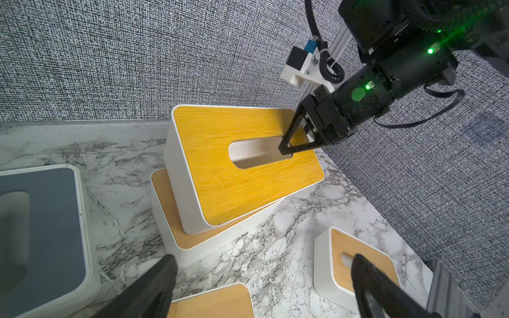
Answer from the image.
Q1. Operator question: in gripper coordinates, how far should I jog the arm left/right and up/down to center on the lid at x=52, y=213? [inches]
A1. Left by 10.2 inches / down by 2.6 inches

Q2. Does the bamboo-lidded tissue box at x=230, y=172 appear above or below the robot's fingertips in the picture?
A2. Above

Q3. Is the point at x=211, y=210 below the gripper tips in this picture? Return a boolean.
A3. False

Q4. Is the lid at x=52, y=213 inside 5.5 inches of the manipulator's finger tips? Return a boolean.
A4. False

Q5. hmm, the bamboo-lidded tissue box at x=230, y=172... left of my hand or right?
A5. Left

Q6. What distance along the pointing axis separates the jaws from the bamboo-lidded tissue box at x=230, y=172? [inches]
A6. 4.3 inches

